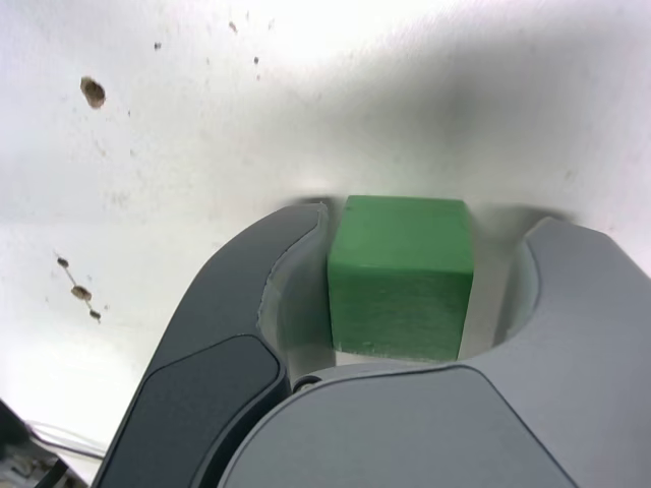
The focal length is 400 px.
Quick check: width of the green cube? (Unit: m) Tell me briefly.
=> Somewhere near 0.039 m.
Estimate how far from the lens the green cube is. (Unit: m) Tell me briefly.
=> Roughly 0.113 m.
